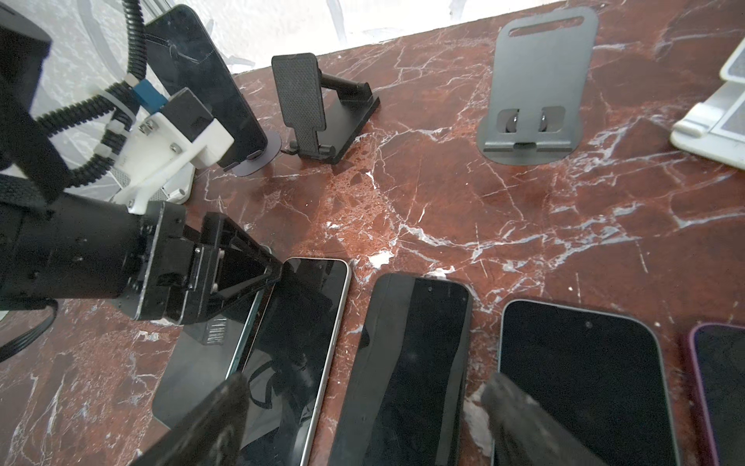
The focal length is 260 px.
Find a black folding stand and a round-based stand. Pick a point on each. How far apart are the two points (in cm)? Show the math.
Black folding stand: pixel (322, 144), depth ≈ 30.2 cm
Round-based stand: pixel (267, 157), depth ≈ 36.6 cm
Gap across the image ≈ 8.6 cm
Depth gap = 36.6 - 30.2 = 6.4 cm
Straight-line distance = √(gap across the image² + depth gap²) = √(8.6² + 6.4²) = 10.7 cm
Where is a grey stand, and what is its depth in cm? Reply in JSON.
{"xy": [531, 125], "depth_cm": 19.8}
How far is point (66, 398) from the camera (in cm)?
26.4
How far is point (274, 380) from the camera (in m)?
0.20
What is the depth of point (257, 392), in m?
0.20
